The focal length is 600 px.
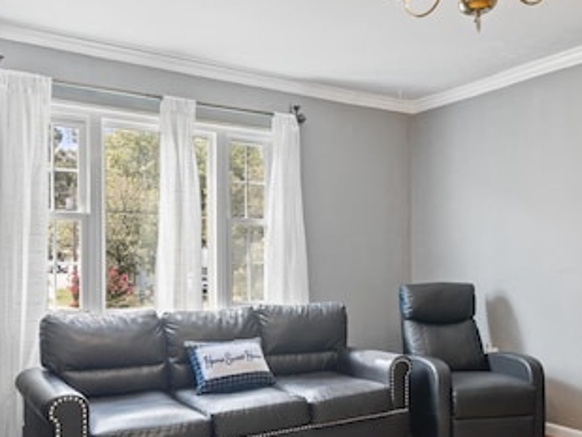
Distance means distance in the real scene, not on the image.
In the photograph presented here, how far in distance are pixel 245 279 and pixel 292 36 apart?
1730 mm

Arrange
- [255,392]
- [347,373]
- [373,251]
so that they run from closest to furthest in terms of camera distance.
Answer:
[255,392] < [347,373] < [373,251]

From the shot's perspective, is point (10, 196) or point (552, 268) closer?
point (10, 196)

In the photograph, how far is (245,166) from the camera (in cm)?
451

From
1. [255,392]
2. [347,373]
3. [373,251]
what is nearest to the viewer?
[255,392]

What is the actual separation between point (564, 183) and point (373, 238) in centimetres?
154

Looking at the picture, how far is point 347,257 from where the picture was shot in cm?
488

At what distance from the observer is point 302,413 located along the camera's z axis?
3.23 meters

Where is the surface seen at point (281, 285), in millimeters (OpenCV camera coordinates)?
(-71, 500, 4378)

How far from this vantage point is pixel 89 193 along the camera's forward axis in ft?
12.5

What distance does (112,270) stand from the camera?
12.7ft

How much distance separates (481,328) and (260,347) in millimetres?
1849

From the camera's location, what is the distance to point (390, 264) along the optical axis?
5.12 m

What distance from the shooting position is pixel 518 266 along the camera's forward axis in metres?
4.33

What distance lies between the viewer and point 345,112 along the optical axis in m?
4.97

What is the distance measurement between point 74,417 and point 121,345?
790mm

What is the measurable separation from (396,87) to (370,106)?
312 millimetres

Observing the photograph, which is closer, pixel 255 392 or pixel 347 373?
pixel 255 392

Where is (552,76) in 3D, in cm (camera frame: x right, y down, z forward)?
(177, -95, 419)

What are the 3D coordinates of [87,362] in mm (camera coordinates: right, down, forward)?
(-1128, 803, 3250)

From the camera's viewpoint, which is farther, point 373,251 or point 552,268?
point 373,251

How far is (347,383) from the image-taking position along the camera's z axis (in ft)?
11.8

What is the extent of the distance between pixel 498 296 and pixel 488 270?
0.71ft
